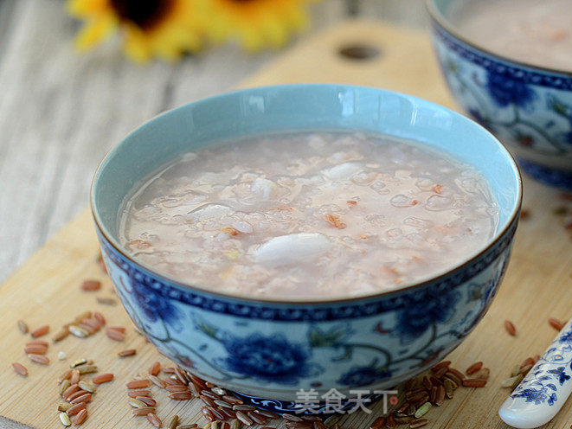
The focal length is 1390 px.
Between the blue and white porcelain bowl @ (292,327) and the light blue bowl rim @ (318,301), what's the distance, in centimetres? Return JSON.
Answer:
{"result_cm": 1}
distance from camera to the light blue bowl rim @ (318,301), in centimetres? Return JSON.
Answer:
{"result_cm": 35}
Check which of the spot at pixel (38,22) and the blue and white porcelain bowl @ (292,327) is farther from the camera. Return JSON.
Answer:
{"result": "spot at pixel (38,22)"}
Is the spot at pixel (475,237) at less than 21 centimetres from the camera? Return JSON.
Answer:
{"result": false}
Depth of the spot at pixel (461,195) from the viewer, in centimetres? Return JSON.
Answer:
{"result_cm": 42}
